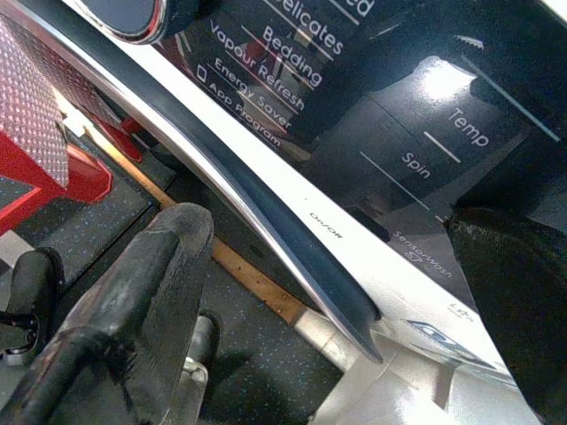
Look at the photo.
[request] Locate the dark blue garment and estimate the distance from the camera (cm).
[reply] The camera can't see the dark blue garment from here.
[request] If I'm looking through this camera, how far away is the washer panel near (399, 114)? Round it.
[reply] about 9 centimeters
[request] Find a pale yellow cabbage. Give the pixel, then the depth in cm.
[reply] There isn't a pale yellow cabbage in this view.
